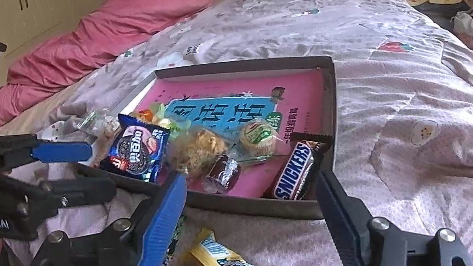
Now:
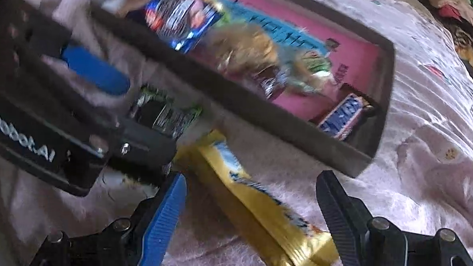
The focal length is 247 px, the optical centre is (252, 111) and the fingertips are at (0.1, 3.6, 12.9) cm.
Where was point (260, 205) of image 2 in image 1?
out of view
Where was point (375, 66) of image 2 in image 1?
[324, 90]
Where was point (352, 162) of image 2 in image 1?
[309, 211]
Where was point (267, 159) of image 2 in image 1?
[246, 236]
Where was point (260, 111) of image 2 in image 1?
[225, 203]
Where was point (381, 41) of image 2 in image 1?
[321, 62]
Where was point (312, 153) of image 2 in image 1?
[278, 216]
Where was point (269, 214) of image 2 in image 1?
out of view
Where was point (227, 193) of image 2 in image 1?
out of view
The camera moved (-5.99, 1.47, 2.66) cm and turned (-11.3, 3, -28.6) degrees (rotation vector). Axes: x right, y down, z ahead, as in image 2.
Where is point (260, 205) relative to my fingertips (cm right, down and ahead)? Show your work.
In image 1: out of view, so can't triangulate
Estimated depth ≈ 11.4 cm
Right of the camera ≈ 0.4 cm
Down from the camera ≈ 4.6 cm
From the fingertips = (right, down, depth) - fingertips = (0.4, 4.6, 11.4) - (0.1, 3.6, 12.9) = (0.3, 1.0, -1.5) cm
Would closing now pinch that exact spot? yes
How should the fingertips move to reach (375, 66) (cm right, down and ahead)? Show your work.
In image 1: (324, 90)
Lens distortion: too large to triangulate
Estimated depth ≈ 26.7 cm
Right of the camera ≈ 14.8 cm
Down from the camera ≈ -5.4 cm
From the fingertips = (right, down, depth) - fingertips = (14.8, -5.4, 26.7) - (0.1, 3.6, 12.9) = (14.7, -9.0, 13.8) cm
Would closing now pinch that exact spot? no
